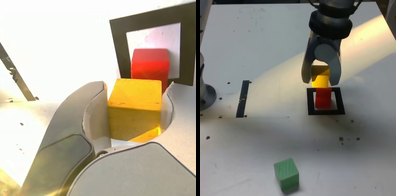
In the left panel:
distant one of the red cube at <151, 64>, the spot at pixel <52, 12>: the spot at pixel <52, 12>
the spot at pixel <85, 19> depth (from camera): 7.7 inches
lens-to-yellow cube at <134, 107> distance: 4.5 inches
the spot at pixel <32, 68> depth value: 10.3 inches
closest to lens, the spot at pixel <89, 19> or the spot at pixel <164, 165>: the spot at pixel <164, 165>
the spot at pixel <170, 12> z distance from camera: 6.6 inches
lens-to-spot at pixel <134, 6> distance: 6.8 inches
